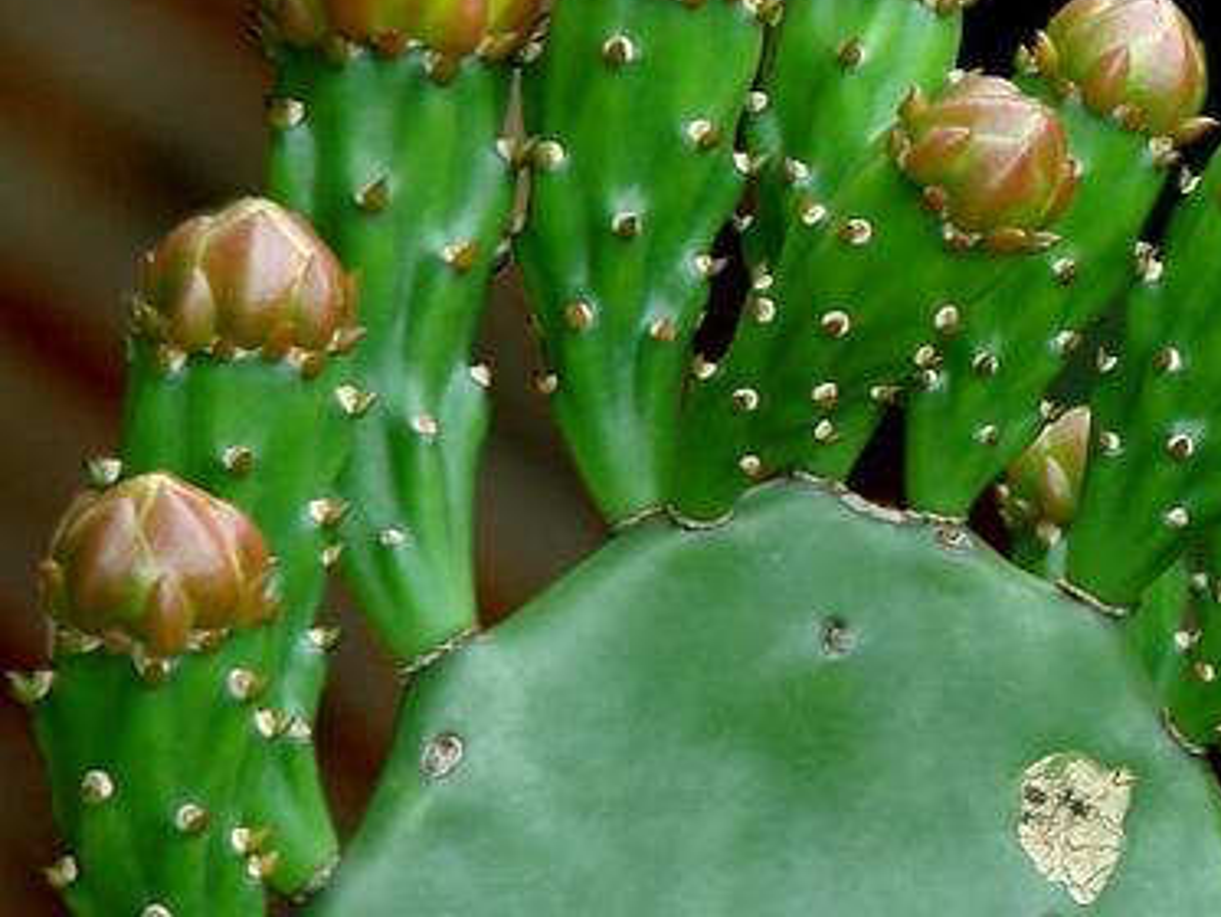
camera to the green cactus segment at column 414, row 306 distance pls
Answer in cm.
About 53.9 cm.
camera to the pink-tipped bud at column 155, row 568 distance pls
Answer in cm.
About 50.5 cm.
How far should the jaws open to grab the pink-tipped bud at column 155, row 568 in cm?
About 1.9 cm.
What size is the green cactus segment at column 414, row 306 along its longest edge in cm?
About 5.4 cm.
